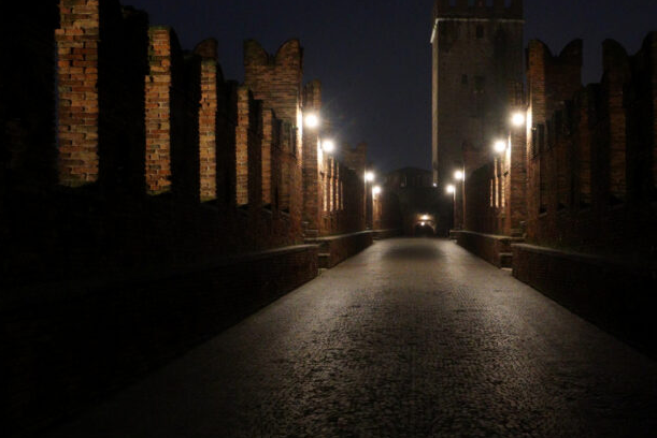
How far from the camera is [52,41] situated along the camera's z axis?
8346mm

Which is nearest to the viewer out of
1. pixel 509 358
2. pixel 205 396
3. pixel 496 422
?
pixel 496 422

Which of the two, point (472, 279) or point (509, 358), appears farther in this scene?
point (472, 279)

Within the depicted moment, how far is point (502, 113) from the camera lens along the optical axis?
68.7m

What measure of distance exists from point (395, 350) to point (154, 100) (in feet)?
17.8

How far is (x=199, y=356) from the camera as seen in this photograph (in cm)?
883

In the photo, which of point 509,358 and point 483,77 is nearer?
point 509,358

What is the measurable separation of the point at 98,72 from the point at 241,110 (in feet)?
26.7

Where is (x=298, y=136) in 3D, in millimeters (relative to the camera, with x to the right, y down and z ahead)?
(-946, -2623, 26300)

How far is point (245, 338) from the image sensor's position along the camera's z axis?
33.4ft

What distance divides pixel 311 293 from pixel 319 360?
837 centimetres

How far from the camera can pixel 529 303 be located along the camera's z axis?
14.2m

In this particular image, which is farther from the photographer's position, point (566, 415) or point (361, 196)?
point (361, 196)

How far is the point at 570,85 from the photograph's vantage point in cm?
2781

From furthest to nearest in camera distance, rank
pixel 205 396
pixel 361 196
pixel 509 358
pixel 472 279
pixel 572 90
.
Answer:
pixel 361 196 > pixel 572 90 > pixel 472 279 > pixel 509 358 > pixel 205 396

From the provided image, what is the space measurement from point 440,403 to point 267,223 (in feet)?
46.8

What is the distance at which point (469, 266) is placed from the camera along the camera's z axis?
26014mm

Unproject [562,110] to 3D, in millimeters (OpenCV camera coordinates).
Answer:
(6237, -2912, 21347)

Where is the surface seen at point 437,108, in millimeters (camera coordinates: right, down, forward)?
(9409, -9566, 70461)

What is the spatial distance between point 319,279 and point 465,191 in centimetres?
3142

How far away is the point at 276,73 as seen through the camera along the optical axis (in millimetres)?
26269

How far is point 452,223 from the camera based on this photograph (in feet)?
241

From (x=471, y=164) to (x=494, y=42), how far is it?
23816 millimetres
